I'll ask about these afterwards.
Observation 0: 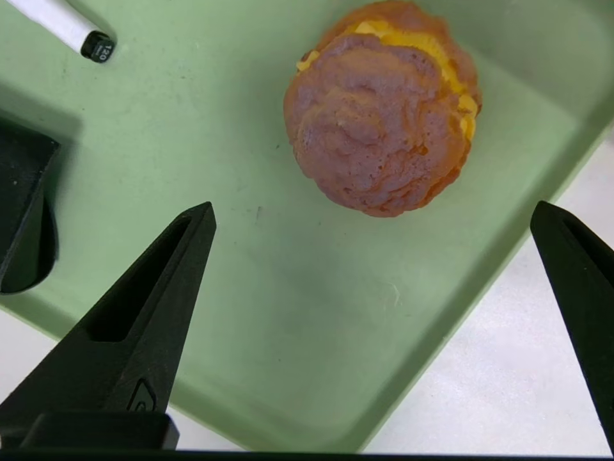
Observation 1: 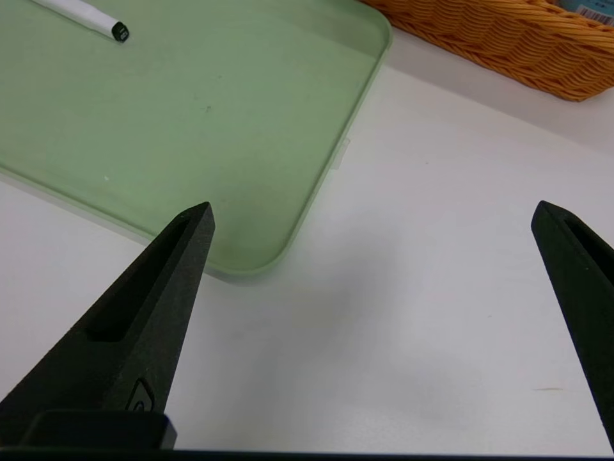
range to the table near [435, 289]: 284 mm
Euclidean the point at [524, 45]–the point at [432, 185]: 131 mm
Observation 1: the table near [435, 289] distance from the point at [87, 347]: 250 mm
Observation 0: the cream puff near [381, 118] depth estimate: 126 mm
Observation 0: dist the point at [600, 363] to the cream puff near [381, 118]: 86 mm
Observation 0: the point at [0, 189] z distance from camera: 178 mm
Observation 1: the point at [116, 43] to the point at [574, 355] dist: 422 mm
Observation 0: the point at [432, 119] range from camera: 129 mm
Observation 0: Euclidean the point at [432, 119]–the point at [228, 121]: 99 mm
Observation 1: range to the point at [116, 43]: 351 mm
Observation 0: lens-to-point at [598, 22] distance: 155 mm
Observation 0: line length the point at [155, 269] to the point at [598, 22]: 184 mm
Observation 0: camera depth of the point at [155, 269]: 94 mm
